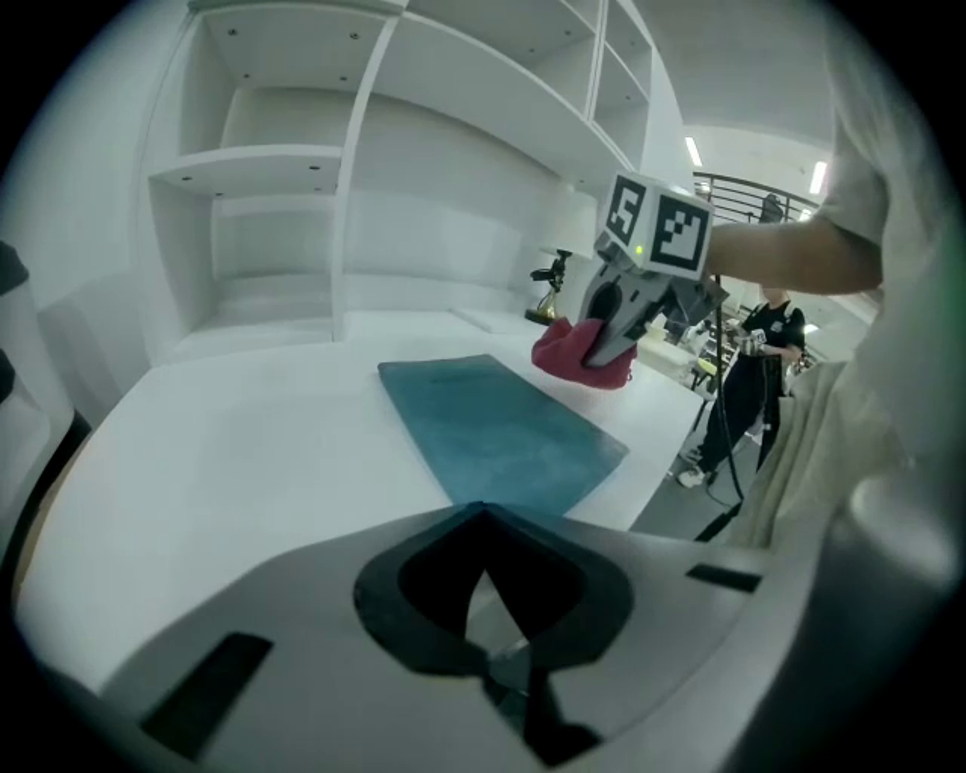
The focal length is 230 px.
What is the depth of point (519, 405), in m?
0.22
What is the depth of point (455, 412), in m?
0.19
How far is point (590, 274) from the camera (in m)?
0.65
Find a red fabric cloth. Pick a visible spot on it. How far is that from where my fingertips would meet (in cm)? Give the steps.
Where the fingertips would meet: at (495, 493), depth: about 11.0 cm
Red fabric cloth: at (565, 344), depth: about 22.3 cm
Forward = object depth - fingertip depth = 22.3 - 11.0 = 11.3 cm
Right of the fingertips: about 7.9 cm
Down from the fingertips: about -9.9 cm
Distance = sqrt(forward^2 + right^2 + down^2) = sqrt(11.3^2 + 7.9^2 + (-9.9)^2) = 17.0 cm
